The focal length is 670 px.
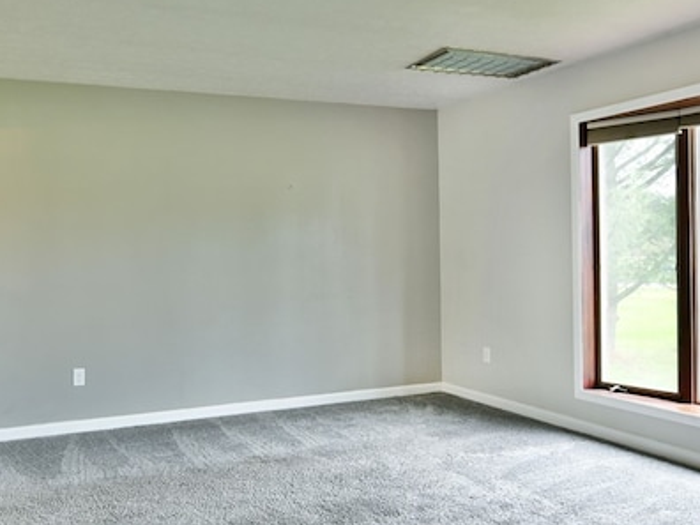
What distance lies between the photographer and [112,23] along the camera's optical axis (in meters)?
3.30

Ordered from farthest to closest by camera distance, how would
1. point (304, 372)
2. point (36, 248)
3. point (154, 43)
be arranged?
point (304, 372)
point (36, 248)
point (154, 43)

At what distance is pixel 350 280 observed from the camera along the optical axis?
17.6 ft

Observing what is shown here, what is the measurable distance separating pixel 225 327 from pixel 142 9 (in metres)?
2.41

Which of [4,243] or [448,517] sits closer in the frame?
[448,517]

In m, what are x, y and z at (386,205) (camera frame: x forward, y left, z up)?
(5.48, -0.28, 0.46)

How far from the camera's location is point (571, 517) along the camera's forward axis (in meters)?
3.04

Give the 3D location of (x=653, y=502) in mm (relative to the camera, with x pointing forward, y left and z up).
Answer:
(3221, -1405, -1121)

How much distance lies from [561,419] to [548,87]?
221 centimetres

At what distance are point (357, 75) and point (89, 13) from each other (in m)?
1.85

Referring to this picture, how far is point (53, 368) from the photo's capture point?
4309 mm

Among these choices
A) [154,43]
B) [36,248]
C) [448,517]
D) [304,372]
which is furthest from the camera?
[304,372]

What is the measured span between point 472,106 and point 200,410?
3071mm

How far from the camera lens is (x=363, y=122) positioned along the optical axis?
17.7 ft

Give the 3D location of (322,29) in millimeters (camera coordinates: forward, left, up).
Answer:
(3514, 149, 1221)

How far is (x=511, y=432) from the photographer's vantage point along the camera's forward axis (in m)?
4.40

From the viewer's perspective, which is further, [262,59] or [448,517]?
[262,59]

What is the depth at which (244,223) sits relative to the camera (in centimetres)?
493

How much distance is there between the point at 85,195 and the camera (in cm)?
440

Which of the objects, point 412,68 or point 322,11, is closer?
point 322,11

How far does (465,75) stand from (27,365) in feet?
11.4

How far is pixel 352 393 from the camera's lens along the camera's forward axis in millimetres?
5338

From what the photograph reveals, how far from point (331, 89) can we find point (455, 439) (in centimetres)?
255
